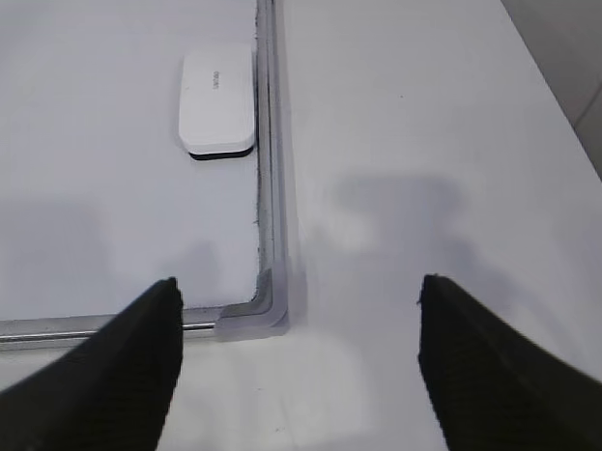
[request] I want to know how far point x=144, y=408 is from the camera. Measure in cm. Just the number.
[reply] 9.7
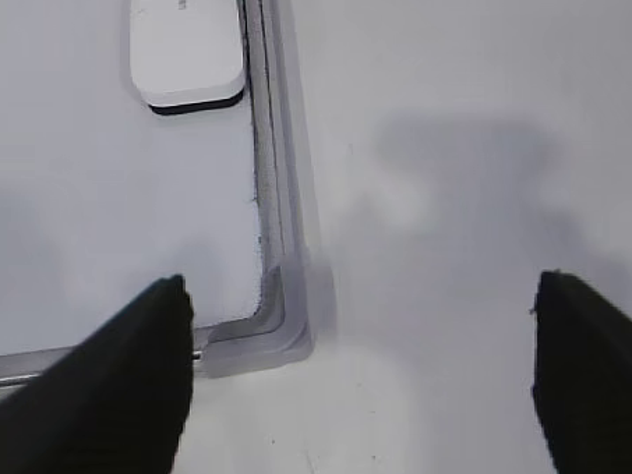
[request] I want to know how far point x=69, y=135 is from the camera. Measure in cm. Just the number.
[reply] 39.4
